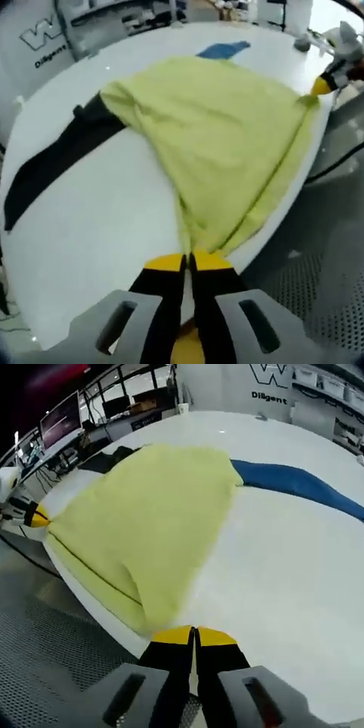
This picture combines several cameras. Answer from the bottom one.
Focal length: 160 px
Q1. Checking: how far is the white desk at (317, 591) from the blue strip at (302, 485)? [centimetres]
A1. 19.4 cm

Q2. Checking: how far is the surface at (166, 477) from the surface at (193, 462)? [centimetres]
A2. 6.8 cm

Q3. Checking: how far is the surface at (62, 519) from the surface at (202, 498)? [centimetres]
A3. 29.2 cm

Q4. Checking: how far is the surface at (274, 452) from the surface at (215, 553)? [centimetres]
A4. 35.2 cm

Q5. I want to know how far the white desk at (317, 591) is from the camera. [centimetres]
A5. 12.1 cm

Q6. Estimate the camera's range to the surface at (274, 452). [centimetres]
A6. 31.1 cm

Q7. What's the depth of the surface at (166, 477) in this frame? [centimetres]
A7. 26.9 cm

